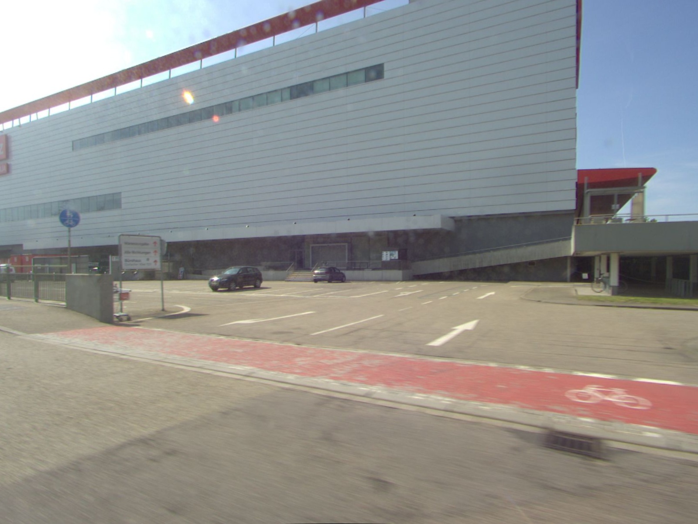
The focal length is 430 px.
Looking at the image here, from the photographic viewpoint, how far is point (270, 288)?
99.2 feet

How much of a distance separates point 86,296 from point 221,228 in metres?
38.5

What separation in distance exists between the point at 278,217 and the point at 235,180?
27.8ft

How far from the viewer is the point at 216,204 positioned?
56.9 metres

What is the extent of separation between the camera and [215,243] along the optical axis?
5784cm

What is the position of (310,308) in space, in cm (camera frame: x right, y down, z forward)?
(-150, 173, 1667)

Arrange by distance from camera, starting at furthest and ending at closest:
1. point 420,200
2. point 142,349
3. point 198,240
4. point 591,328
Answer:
point 198,240, point 420,200, point 591,328, point 142,349

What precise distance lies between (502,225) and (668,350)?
113 ft

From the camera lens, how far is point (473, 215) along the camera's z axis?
4193cm

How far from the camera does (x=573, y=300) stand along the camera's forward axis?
772 inches

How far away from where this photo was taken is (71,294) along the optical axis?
1301 centimetres

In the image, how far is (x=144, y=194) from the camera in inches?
2499

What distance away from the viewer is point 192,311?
14912 millimetres

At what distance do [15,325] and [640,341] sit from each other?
46.8ft

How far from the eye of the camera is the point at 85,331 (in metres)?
9.84

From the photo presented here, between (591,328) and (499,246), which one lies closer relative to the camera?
(591,328)

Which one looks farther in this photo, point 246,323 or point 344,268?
point 344,268

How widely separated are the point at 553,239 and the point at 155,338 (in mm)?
38133

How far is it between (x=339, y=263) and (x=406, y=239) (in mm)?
7739

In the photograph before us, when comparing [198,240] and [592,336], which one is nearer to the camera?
[592,336]

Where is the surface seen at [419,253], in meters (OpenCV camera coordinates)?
(7.34, -0.81, 45.02)

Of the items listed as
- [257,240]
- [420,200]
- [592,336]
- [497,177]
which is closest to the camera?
[592,336]

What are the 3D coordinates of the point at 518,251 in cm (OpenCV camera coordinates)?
(1499, -86, 3866)
